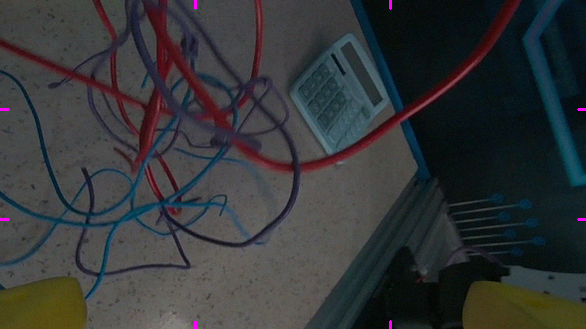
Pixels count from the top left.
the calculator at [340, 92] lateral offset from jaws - 0.084 meters right
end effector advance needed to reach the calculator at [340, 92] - 0.414 meters
